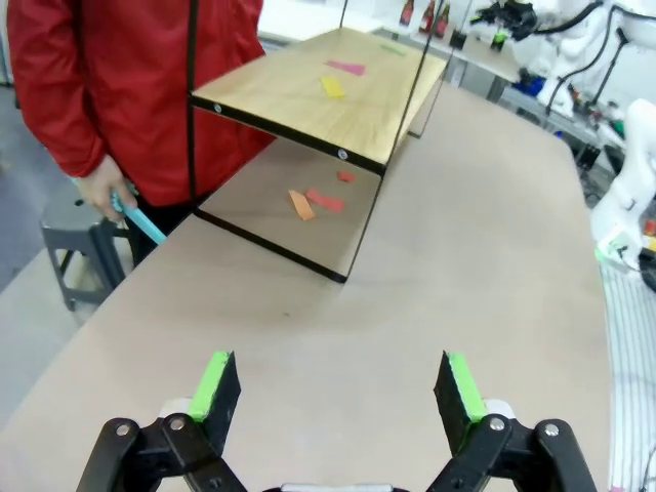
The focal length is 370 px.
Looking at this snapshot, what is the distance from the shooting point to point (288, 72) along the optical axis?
1.252 feet

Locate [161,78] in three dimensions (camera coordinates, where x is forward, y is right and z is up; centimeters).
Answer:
(44.6, -24.5, 24.6)

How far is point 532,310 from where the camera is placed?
0.444m

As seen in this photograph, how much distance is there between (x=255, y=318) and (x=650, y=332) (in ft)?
3.011

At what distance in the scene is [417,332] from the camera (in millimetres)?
387

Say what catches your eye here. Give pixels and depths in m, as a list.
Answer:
- shelf (317, 93): 0.356 m

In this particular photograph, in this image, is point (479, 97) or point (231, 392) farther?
point (479, 97)

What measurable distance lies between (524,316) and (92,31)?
2.226ft

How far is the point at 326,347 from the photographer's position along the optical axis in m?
0.353

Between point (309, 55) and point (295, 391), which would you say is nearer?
point (295, 391)

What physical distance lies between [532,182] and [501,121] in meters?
0.274

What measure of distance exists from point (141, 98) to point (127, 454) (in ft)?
1.679

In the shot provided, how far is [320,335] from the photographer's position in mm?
362

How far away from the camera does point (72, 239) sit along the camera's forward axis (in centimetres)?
93.7

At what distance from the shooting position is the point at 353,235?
46.6 centimetres

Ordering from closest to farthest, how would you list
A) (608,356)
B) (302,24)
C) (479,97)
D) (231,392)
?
(231,392), (608,356), (479,97), (302,24)

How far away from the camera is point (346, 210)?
1.621ft

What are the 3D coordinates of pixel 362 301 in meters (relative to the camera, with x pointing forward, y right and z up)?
(0.400, 0.029, -0.053)
